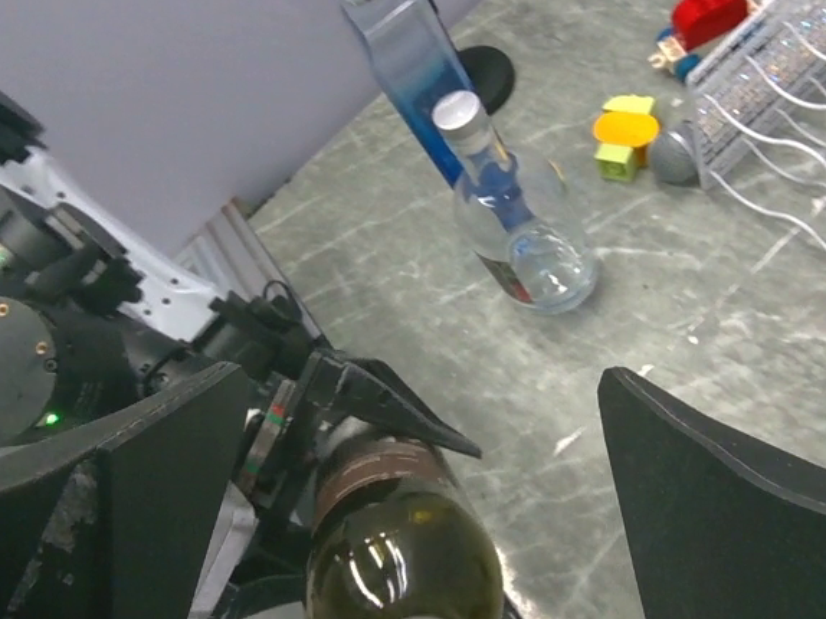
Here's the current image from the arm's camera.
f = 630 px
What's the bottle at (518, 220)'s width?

roughly 3.4 inches

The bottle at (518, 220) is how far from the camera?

roughly 18.8 inches

